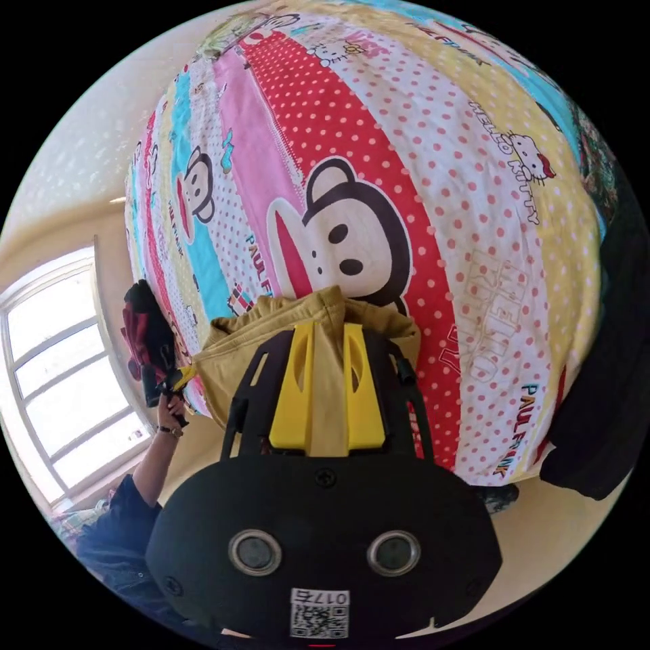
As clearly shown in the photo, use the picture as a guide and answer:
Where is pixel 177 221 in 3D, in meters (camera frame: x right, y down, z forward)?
(-0.321, -0.239, 0.294)

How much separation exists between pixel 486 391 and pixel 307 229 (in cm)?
24.4

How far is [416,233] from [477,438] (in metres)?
0.23

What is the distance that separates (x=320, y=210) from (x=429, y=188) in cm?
10.2

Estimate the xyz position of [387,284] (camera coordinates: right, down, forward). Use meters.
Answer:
(0.056, -0.042, 0.159)

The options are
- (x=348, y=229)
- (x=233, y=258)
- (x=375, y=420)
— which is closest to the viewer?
(x=375, y=420)

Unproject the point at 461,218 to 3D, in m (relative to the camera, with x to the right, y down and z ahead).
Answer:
(0.107, -0.089, 0.109)

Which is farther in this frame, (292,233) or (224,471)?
(292,233)

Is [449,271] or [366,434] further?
[449,271]

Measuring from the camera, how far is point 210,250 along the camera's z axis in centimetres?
27.5

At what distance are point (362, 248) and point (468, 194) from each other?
0.10 metres

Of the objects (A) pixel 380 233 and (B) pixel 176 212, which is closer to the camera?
(A) pixel 380 233

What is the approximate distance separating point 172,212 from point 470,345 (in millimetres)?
571

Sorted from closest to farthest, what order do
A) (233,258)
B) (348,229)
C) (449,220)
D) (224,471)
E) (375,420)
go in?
(224,471) < (375,420) < (449,220) < (348,229) < (233,258)

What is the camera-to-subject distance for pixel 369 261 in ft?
0.52

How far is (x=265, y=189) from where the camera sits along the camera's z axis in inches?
7.29

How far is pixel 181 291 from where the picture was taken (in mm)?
370

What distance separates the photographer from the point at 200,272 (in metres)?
0.31

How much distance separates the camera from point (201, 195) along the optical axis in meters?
0.24

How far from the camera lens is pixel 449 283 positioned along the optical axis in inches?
5.20

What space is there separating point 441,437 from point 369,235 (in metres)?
0.23

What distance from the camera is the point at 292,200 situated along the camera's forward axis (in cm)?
17.3

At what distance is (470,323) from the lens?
134 millimetres
